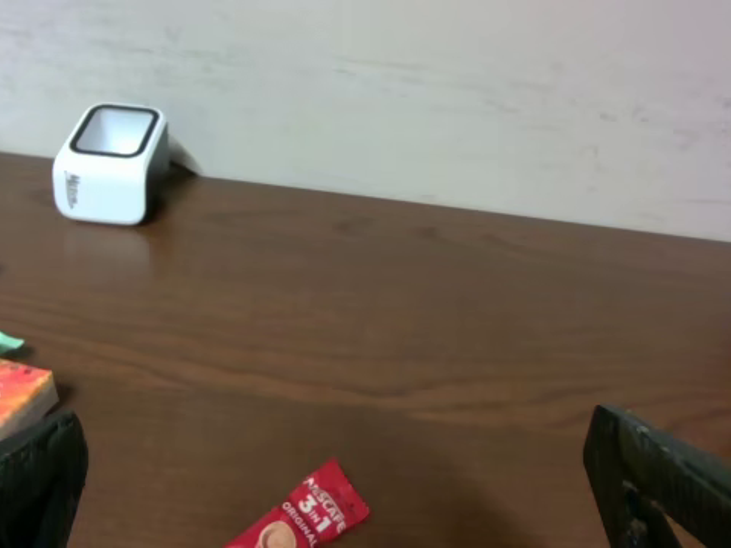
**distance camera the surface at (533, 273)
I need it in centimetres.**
51.0

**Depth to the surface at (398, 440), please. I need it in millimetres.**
304

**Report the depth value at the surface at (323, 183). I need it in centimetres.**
60.5

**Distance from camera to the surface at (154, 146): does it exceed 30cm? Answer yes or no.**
yes

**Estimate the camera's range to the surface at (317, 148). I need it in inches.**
22.9

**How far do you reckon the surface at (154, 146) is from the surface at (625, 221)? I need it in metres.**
0.554

